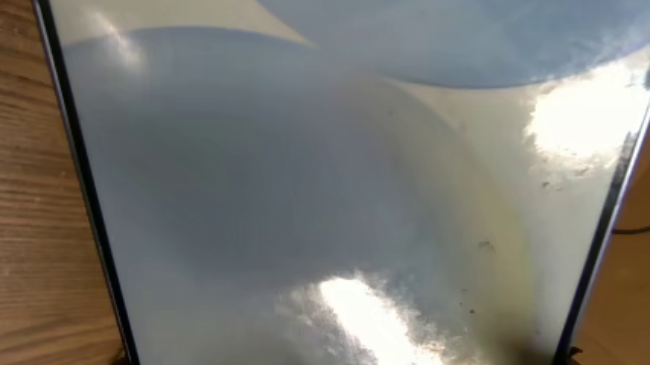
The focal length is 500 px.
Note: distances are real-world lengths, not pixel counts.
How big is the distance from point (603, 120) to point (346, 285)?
0.043 metres

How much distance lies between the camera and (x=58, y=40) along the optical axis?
6.2 centimetres

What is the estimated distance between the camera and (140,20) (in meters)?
0.062

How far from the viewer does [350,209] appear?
7.2 centimetres

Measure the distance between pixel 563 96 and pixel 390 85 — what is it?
2.3 centimetres

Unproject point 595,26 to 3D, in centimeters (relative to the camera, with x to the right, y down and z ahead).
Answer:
(3.3, -1.9, 6.2)

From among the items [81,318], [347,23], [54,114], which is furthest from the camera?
[81,318]

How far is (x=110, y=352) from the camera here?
0.881ft

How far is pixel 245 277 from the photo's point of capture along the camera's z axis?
0.077 metres

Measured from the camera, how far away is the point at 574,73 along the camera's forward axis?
0.064 metres

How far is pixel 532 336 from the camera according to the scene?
0.081m

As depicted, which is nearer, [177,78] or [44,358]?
[177,78]

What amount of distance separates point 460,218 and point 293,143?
2.7cm

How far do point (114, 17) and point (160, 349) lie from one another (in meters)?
0.053

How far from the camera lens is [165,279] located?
0.251 ft

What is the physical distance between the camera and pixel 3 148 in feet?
0.578

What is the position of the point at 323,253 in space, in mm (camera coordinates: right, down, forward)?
(0, 11, 75)

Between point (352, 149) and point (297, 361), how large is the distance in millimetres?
39

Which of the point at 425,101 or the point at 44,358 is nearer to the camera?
the point at 425,101

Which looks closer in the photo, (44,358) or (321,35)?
(321,35)

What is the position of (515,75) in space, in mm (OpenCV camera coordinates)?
(24, -14, 64)

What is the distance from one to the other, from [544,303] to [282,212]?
0.044 meters

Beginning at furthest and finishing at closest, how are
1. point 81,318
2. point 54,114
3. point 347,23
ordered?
1. point 81,318
2. point 54,114
3. point 347,23
